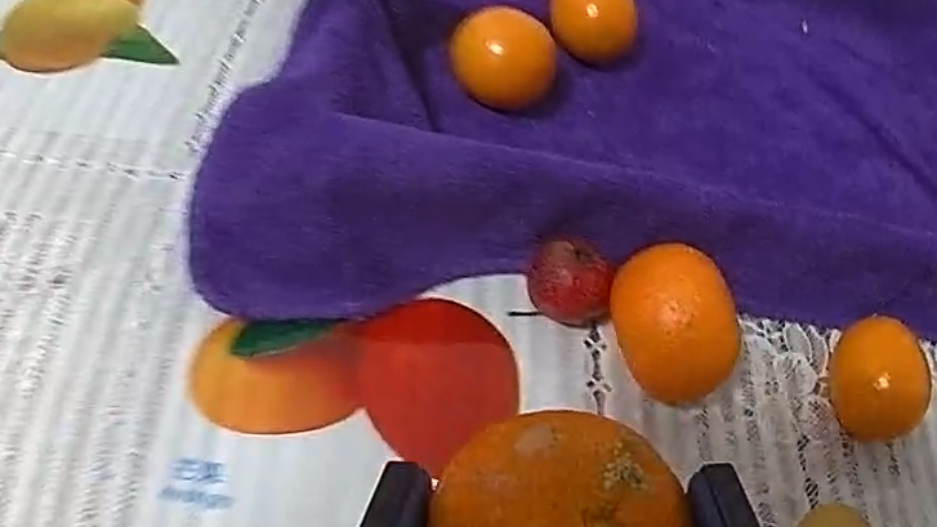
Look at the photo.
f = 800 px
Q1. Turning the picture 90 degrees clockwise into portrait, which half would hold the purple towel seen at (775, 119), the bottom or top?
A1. bottom

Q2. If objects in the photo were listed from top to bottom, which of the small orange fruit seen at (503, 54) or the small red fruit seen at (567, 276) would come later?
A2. the small red fruit

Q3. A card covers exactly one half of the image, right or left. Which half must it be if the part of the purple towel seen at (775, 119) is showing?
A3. left

